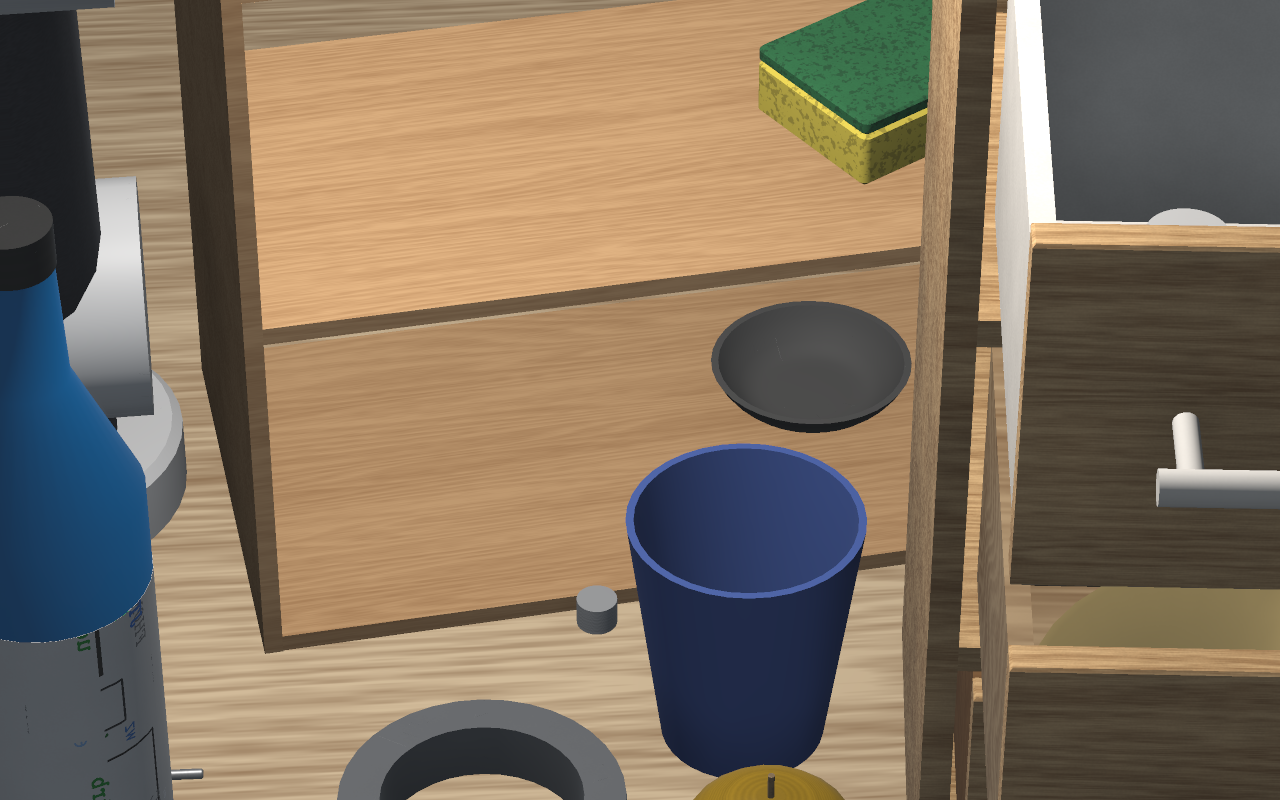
Measured point to point, the cap @ (597, 610) and the bowl @ (811, 365) are 18 centimetres apart.
Relative to the camera, point (131, 455) sits at a depth of 156 centimetres.
In camera coordinates, the cap @ (597, 610) has a depth of 178 centimetres.
From where the picture was taken, the cup @ (744, 646) is about 166 centimetres away.
